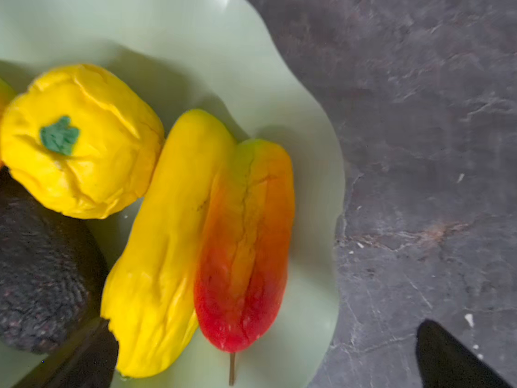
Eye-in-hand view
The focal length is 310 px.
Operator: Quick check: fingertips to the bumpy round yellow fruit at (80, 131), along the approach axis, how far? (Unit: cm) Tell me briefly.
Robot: 5.5 cm along the approach axis.
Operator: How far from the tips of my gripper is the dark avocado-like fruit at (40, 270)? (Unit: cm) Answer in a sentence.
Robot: It's 11.3 cm.
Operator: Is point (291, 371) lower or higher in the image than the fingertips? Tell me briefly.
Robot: In the image, point (291, 371) appears lower than the fingertips.
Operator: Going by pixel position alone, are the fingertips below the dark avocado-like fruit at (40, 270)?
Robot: Yes.
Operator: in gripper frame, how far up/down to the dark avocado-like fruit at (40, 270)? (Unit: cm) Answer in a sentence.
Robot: The gripper's vertical error to the dark avocado-like fruit at (40, 270), expressed in its own frame, is 2.0 cm down.
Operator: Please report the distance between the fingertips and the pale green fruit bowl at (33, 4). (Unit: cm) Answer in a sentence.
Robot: The fingertips are 16.0 cm from the pale green fruit bowl at (33, 4).
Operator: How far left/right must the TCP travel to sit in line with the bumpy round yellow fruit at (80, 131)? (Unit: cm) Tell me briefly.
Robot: 7.5 cm left, approximately.
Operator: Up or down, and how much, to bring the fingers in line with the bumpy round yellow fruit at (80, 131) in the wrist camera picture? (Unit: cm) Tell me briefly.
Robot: A correction of 3.8 cm up.
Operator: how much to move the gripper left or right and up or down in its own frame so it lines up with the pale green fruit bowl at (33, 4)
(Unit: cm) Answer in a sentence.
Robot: The alignment correction needed for the pale green fruit bowl at (33, 4) in the end effector's frame is 10.3 cm left and 8.1 cm up.
